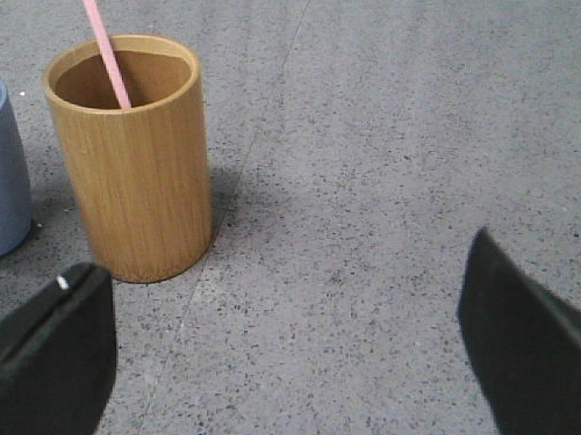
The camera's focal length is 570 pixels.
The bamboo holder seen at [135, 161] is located 7.8 in from the end effector's fingertips.
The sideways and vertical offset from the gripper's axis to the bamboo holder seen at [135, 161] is 3.0 in left and 1.7 in down.
